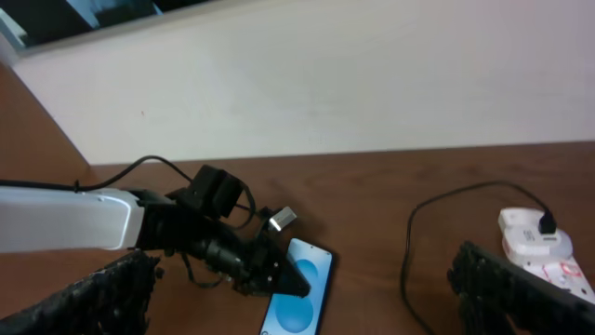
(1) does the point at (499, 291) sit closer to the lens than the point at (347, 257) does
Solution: yes
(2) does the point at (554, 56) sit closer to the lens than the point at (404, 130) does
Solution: yes
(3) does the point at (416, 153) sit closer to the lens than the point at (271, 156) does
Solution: yes
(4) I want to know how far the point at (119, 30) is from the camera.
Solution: ~69.8cm
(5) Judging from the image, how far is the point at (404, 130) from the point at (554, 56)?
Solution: ~27.8cm
